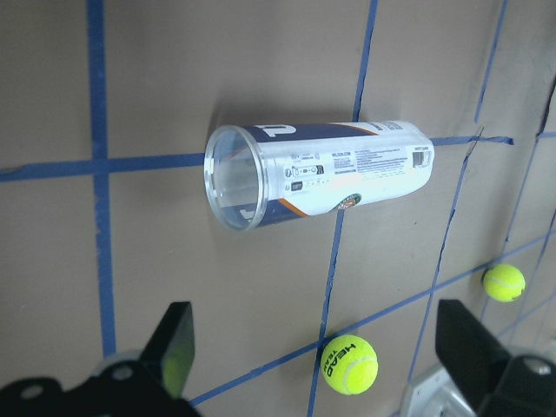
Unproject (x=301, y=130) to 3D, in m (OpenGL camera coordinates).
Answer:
(0.012, 0.057, -0.303)

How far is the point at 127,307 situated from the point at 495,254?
2.255 ft

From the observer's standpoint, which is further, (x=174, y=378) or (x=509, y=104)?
(x=509, y=104)

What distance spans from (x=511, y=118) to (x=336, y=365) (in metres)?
0.45

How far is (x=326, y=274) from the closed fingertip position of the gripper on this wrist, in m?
0.30

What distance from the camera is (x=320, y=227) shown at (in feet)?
1.39

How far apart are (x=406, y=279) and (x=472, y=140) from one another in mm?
214

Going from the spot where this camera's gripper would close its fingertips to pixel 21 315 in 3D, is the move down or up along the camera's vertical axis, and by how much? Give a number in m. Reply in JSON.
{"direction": "down", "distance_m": 0.033}

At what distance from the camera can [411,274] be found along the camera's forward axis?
22.89 inches

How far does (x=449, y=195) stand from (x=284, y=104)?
33.6cm

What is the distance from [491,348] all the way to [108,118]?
24.6 centimetres

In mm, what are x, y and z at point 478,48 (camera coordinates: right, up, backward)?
(237, 195, -498)

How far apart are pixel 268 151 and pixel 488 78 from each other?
41.1 cm

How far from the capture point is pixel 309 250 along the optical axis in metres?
0.42

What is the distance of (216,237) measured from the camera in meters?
0.34

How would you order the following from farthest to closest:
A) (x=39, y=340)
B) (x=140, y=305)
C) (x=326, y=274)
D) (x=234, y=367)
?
(x=326, y=274) → (x=234, y=367) → (x=140, y=305) → (x=39, y=340)

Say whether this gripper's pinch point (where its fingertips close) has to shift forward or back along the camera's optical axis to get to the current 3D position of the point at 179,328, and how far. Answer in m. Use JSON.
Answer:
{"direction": "back", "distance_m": 0.034}

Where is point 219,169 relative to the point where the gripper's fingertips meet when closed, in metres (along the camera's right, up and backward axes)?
(-0.061, 0.067, -0.150)

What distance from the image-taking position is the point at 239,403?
17.10 inches

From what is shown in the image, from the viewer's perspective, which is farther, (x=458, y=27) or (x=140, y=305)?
(x=458, y=27)

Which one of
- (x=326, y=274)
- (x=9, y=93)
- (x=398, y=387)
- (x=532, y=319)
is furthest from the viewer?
(x=532, y=319)

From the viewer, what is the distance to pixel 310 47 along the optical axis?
1.117 feet

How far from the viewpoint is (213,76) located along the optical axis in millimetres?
295

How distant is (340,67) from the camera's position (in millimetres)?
369

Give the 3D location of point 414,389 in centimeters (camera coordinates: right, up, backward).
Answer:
(22.2, -31.3, -69.4)

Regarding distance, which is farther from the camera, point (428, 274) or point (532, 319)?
point (532, 319)

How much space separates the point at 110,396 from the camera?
89 millimetres
